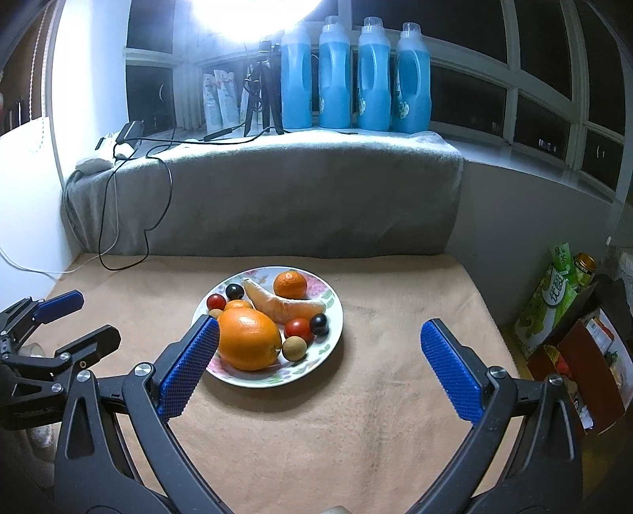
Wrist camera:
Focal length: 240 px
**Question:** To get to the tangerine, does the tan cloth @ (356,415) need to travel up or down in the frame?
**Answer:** Up

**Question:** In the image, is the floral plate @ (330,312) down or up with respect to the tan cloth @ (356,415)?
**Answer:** Up

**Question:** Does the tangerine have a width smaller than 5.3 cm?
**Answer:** Yep

